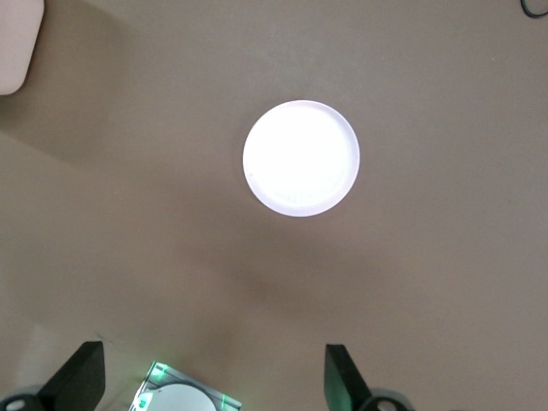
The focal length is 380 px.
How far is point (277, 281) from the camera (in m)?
0.672
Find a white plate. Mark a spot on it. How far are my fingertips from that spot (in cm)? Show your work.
Where the fingertips would meet: pixel (218, 353), depth ≈ 16.4 cm
White plate: pixel (302, 151), depth ≈ 61.2 cm
Forward = object depth − fingertip depth = 61.2 − 16.4 = 44.8 cm
Right of the fingertips ≈ 10.7 cm
Down from the fingertips ≈ -16.6 cm
Distance = √(forward² + right² + down²) = √(44.8² + 10.7² + (-16.6)²) = 49.0 cm
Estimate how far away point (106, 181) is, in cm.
66.3
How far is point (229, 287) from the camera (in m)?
0.684
